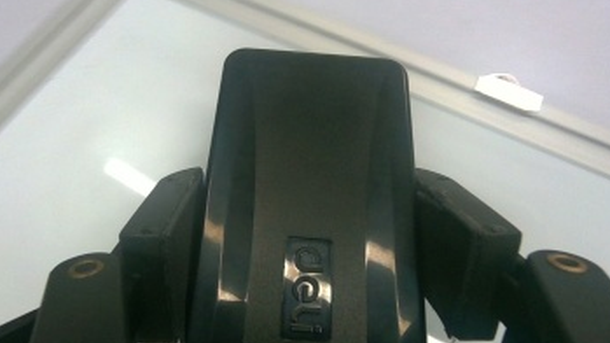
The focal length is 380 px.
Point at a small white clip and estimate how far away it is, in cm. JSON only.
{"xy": [509, 90], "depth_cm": 13.5}
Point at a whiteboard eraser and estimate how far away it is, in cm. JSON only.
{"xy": [308, 209], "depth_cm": 8.2}
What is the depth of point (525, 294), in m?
0.064
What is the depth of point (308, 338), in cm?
7.1
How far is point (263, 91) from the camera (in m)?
0.092
